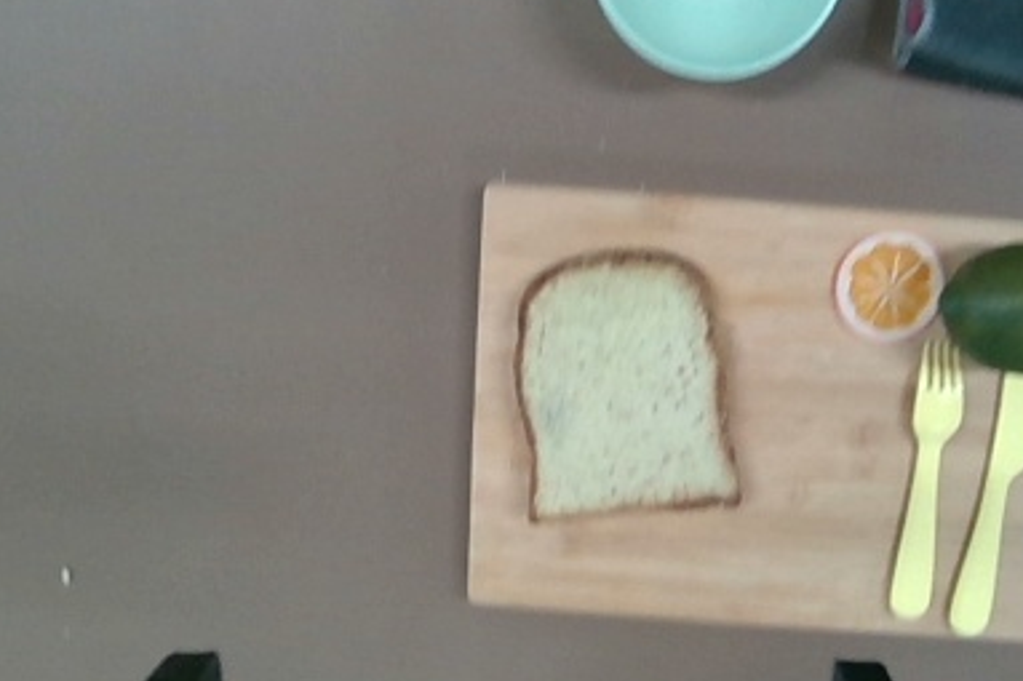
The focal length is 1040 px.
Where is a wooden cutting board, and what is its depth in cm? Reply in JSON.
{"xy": [821, 399], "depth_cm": 55.8}
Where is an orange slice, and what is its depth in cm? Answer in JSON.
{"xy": [893, 276], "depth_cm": 53.9}
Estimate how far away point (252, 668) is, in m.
0.614
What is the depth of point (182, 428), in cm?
58.5
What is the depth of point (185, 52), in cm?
54.2
